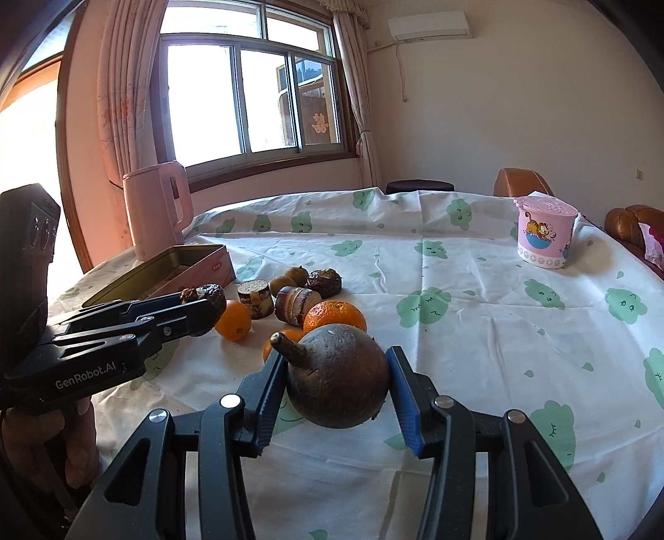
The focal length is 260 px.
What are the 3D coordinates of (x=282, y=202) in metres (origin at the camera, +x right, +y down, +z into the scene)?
(-0.109, -0.173, 0.502)

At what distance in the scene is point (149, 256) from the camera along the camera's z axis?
1.561 feet

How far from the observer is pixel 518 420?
0.057 meters

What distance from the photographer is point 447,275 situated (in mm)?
271

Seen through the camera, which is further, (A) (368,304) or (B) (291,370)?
(A) (368,304)

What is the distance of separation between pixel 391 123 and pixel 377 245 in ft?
7.961

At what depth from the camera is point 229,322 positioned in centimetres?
20.2

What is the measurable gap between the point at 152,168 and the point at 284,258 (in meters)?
0.400

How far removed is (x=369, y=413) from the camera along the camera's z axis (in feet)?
0.308

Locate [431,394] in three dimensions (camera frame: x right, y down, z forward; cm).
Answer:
(3.4, 3.8, 8.0)

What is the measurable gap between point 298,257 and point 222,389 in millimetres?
234

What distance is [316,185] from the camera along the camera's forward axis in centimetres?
191.1

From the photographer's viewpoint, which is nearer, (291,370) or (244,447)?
(244,447)

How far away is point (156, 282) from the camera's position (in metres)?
0.347

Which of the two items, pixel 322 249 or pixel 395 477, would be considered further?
pixel 322 249

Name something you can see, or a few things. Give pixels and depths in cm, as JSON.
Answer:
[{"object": "stem", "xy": [292, 349], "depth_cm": 9.4}]

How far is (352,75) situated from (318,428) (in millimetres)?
2560

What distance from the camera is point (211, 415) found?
6.6 centimetres
